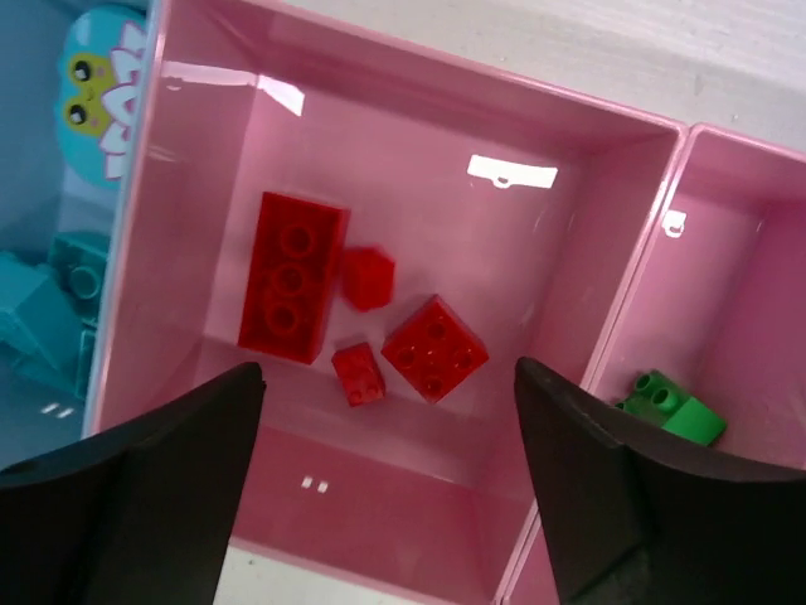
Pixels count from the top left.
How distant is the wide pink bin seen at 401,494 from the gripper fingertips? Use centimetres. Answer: It's 9.0 cm.
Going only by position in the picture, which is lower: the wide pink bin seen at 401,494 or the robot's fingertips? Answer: In the picture, the wide pink bin seen at 401,494 appears lower than the robot's fingertips.
